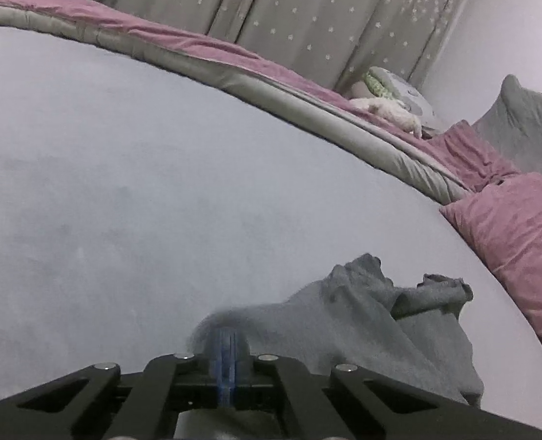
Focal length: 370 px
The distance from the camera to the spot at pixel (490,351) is 40 centimeters.
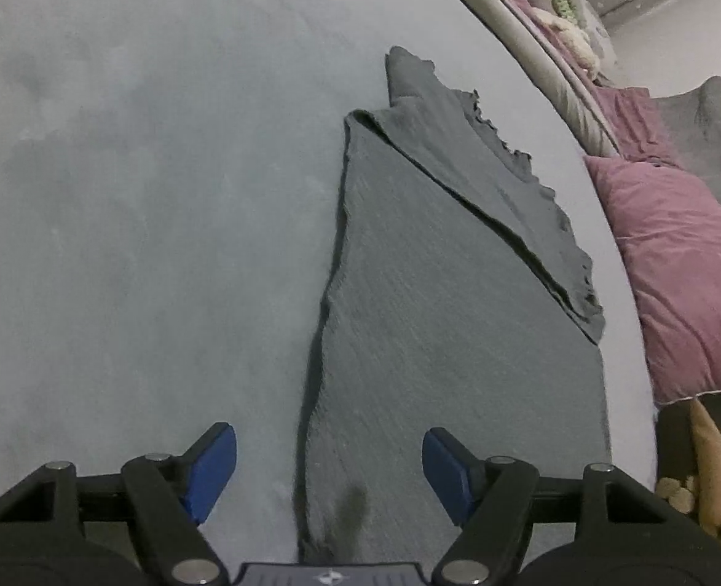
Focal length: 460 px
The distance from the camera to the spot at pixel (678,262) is 72 centimeters.
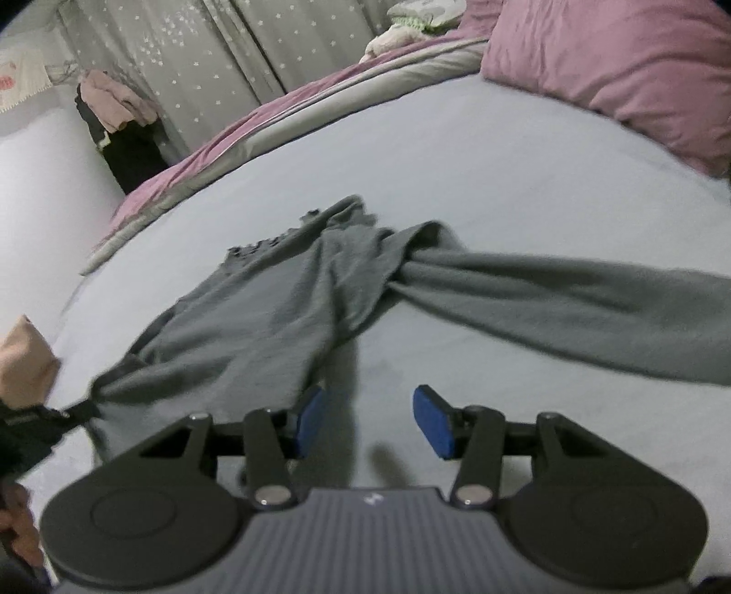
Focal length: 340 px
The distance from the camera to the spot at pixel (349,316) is 26 centimeters.
